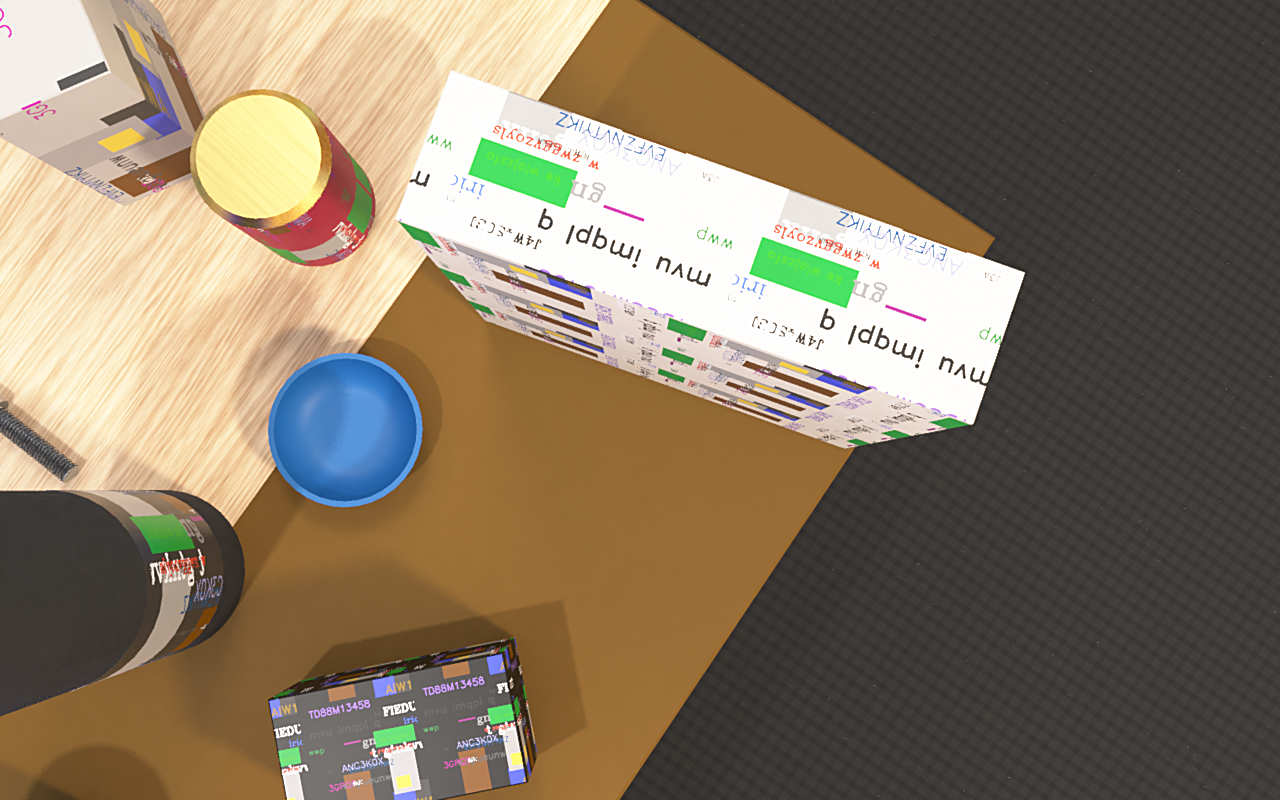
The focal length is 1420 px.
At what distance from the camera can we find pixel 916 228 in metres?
0.78

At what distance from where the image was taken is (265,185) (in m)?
0.66

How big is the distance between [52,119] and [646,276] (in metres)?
0.31

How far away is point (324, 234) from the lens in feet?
2.33

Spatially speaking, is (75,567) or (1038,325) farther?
(1038,325)

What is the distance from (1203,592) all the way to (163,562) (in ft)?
3.63

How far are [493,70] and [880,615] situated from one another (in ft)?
2.66

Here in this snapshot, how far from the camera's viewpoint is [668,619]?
767 mm

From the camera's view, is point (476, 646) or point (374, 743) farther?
point (476, 646)

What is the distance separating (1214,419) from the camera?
1.43 metres

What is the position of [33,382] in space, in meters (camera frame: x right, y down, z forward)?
(-0.331, -0.010, 0.772)

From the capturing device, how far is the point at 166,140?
0.71 meters

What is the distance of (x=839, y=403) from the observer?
56.2cm

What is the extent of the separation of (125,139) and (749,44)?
0.88 metres

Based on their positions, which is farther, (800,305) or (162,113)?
(162,113)

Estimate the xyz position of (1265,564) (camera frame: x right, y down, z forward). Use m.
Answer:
(0.627, 0.165, 1.419)

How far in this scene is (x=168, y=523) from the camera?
671 mm
